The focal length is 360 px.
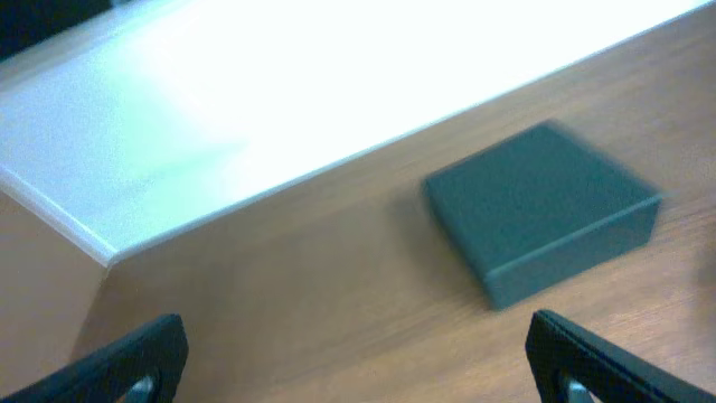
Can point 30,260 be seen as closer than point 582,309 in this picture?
No

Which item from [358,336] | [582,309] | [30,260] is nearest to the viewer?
[582,309]

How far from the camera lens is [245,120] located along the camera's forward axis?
26.01 inches

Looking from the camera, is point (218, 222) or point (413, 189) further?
point (218, 222)

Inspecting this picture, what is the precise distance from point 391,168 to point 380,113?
0.115 m

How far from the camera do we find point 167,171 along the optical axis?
0.694 meters

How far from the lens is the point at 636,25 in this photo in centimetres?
70.4

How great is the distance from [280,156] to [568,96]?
550mm

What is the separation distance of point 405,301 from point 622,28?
68.9 centimetres

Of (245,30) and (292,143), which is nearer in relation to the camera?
(245,30)

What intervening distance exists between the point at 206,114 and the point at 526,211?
0.539 metres

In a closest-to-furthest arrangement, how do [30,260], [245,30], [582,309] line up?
[582,309]
[245,30]
[30,260]

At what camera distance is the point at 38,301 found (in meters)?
0.609

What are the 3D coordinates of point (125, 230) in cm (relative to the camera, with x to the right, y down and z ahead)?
(-48.9, 5.9, 75.7)

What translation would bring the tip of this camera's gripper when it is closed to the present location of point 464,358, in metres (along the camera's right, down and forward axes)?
(0.120, 0.142, 0.311)

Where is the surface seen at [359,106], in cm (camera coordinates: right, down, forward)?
(0.1, -18.1, 69.1)

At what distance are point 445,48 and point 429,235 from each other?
0.349 meters

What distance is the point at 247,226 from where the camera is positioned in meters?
0.703

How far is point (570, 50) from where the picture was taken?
709 millimetres

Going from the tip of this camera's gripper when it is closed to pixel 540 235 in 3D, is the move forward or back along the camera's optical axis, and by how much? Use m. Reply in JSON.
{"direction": "forward", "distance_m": 0.292}

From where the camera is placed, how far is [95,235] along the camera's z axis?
2.468ft

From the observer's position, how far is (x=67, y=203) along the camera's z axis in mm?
691

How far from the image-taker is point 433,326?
445mm

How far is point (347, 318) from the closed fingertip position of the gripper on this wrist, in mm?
416

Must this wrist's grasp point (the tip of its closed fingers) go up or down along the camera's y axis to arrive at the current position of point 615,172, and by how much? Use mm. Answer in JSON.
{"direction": "up", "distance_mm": 67}

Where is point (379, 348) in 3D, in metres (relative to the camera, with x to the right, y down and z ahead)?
(0.026, 0.181, 0.447)

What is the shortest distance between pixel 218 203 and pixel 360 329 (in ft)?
1.464
